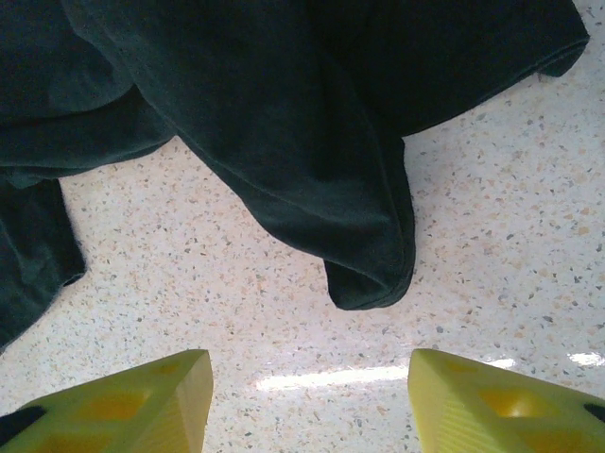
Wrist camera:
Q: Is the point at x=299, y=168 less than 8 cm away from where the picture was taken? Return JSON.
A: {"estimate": false}
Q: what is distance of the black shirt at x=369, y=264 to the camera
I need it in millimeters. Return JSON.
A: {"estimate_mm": 161}
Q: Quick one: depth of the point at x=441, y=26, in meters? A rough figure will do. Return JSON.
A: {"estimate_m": 0.16}
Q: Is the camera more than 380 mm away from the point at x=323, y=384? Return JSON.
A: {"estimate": false}
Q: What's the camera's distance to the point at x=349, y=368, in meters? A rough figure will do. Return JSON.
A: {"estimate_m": 0.21}
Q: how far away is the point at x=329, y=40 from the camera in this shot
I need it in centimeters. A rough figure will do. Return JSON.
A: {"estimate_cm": 17}
